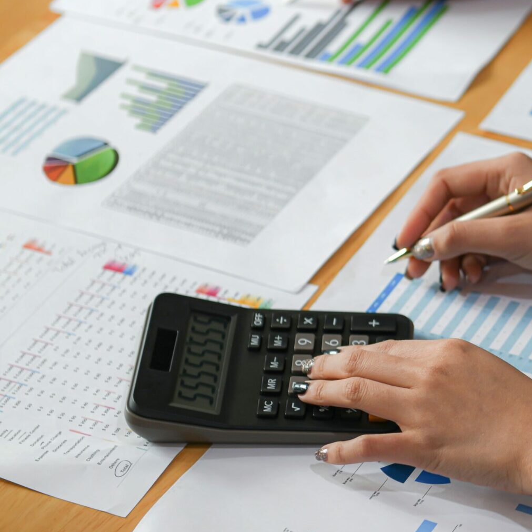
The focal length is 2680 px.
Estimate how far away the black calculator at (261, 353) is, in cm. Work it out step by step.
Edges: (126, 400), (397, 426)
Actual span: about 15.4 cm
Span in pixels = sqrt((397 - 126)^2 + (426 - 400)^2) = 272 px
Depth = focal length * actual span / span in pixels = 2680 * 15.4 / 272 = 151.7 cm
